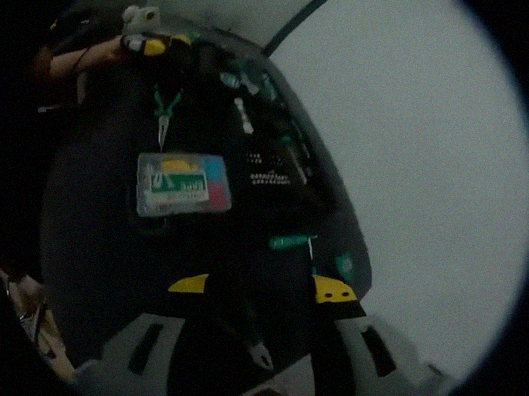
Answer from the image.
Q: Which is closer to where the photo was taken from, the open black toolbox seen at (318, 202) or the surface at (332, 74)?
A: Measured from the camera, the closer of the open black toolbox seen at (318, 202) and the surface at (332, 74) is the open black toolbox seen at (318, 202).
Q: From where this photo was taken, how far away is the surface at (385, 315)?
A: The z-distance from the camera to the surface at (385, 315) is 350mm.
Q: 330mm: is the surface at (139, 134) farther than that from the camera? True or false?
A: False
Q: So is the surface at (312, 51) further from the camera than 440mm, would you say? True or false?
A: True
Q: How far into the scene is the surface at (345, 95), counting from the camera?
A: From where the picture was taken, the surface at (345, 95) is about 516mm away.
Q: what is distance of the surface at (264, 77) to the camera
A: Relative to the camera, the surface at (264, 77) sits at a depth of 452mm.
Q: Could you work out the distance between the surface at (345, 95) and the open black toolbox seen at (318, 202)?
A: The surface at (345, 95) and the open black toolbox seen at (318, 202) sit about 469mm from each other.
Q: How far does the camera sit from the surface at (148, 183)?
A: The picture puts the surface at (148, 183) at a depth of 158mm.
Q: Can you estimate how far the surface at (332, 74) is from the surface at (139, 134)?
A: In the real scene, the surface at (139, 134) and the surface at (332, 74) are separated by 714mm, point to point.
